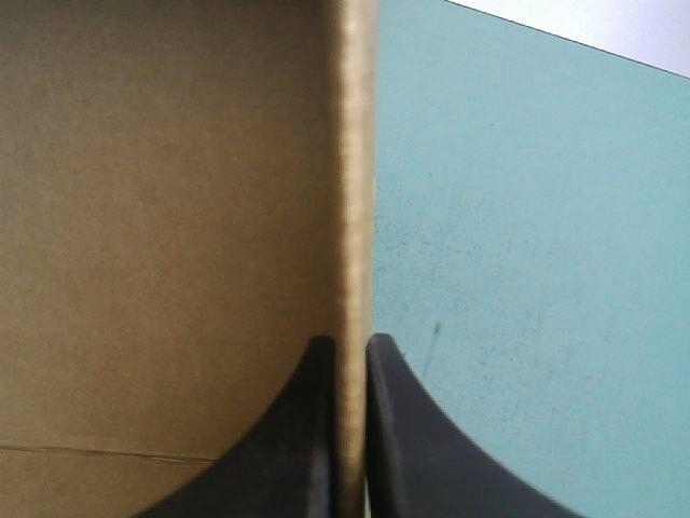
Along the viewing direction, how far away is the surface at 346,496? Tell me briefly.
Looks like 93 mm.

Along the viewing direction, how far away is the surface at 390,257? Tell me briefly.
Looks like 466 mm.

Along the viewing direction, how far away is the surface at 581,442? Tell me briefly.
Looks like 431 mm.

